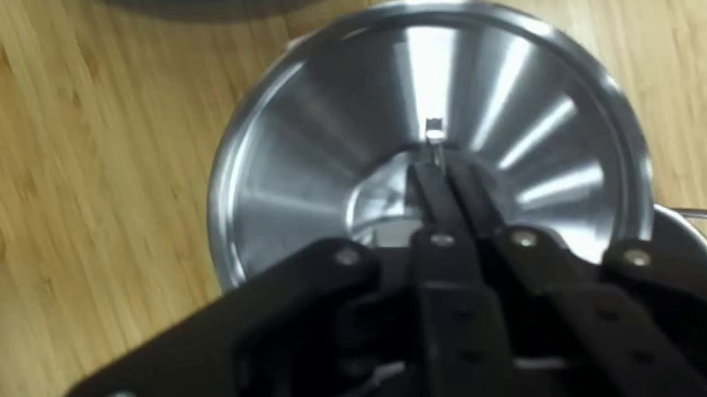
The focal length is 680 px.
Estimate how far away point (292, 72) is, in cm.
17.8
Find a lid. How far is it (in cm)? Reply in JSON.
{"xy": [447, 72], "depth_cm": 17.5}
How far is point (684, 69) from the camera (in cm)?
30.9
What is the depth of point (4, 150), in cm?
30.6
